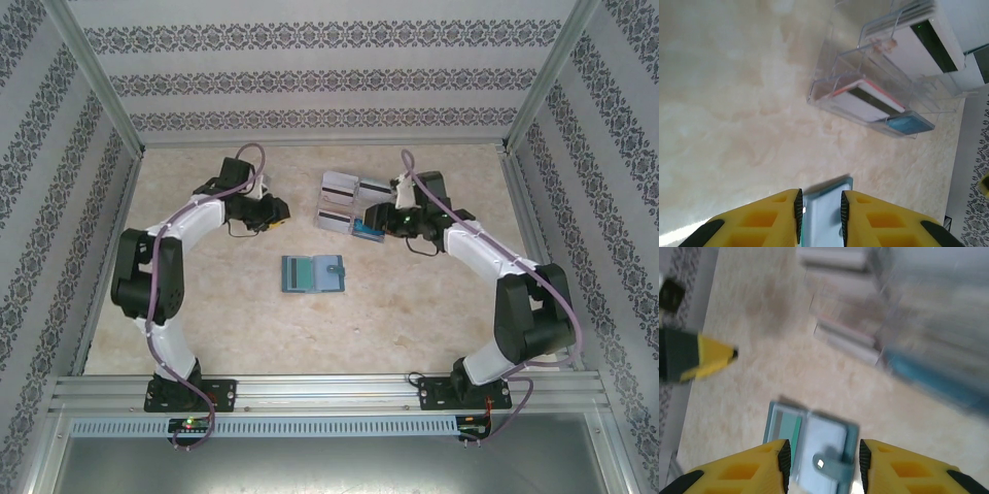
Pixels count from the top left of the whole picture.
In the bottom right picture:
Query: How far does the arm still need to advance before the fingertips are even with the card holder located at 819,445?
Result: 4.7 in.
